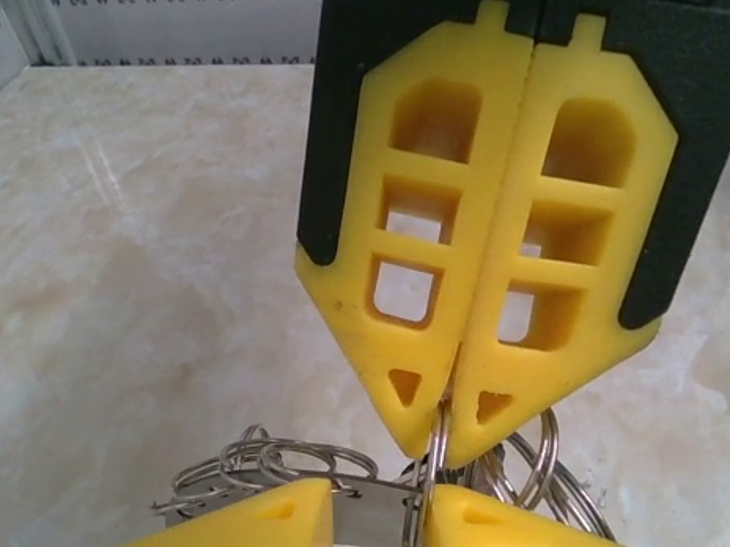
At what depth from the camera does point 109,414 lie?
0.332 meters

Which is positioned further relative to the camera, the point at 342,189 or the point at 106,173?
the point at 106,173

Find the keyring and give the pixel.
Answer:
[376, 516]

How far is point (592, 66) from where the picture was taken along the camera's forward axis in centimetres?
7.7

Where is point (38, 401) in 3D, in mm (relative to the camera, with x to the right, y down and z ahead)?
(-182, 71, 343)

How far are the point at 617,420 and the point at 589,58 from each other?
0.856 ft

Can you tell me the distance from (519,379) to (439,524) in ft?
0.081

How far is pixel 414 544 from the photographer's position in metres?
0.109

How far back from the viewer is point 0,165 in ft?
1.759

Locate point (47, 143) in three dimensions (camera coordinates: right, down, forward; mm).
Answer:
(-283, -116, 556)

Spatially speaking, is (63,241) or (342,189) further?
(63,241)

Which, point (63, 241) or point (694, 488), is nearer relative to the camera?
point (694, 488)

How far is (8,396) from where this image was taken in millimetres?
347

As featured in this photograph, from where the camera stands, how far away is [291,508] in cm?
8.1

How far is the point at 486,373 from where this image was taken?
0.297 feet

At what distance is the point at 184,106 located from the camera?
1.912 ft

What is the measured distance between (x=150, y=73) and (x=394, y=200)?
0.628m

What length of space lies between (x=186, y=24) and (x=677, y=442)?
65.1 centimetres
